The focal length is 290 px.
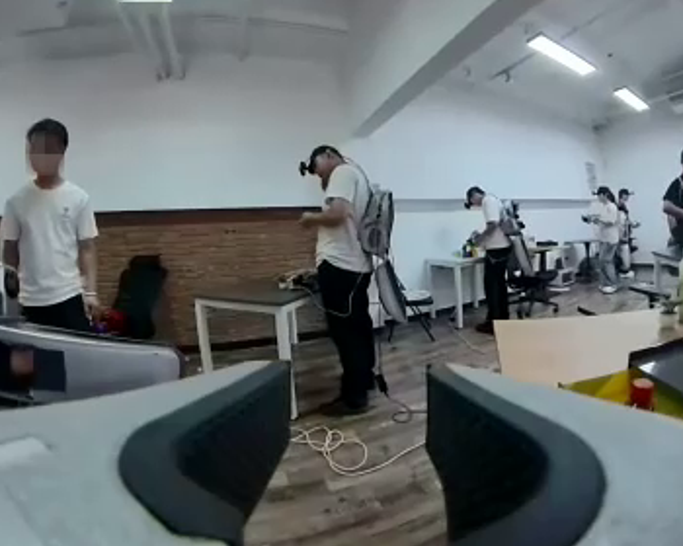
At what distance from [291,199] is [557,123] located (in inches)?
191.77

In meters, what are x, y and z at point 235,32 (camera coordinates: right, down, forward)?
(-1.098, -2.334, 2.256)

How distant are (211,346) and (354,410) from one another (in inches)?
68.55

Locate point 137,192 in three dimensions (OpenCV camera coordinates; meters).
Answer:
(-1.968, -0.710, 2.467)

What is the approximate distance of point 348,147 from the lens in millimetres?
3014

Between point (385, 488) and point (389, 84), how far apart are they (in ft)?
8.342

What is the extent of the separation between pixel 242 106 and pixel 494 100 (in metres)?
3.557

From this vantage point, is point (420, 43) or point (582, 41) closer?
point (420, 43)

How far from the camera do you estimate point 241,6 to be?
1.871 meters

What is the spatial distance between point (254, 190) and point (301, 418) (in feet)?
6.829

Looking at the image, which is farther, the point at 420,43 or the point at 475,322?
the point at 475,322

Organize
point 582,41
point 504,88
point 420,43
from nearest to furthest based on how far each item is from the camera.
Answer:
point 420,43, point 582,41, point 504,88

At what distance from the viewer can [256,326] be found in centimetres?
303.1

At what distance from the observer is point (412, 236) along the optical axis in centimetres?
341.5

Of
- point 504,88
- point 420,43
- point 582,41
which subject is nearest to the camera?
point 420,43

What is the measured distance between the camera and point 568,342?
698 millimetres

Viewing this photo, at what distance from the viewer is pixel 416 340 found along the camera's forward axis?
2.976 m

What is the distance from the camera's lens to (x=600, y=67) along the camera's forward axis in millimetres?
2716

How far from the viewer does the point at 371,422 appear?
169.7cm

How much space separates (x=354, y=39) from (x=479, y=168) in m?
2.325

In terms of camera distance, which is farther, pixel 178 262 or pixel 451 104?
pixel 451 104

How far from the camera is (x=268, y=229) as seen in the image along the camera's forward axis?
2969mm

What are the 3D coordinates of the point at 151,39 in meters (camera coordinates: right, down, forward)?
(-1.636, -1.861, 1.758)
